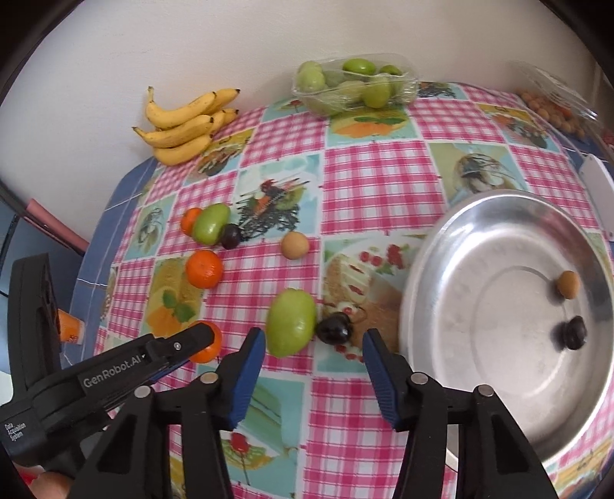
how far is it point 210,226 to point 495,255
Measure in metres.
0.286 metres
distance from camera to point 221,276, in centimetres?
23.3 centimetres
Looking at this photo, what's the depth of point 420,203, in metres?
0.205 metres
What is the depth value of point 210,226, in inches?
9.4 inches
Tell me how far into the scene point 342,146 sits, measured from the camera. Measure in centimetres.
26.2 centimetres
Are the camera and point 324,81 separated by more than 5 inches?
yes
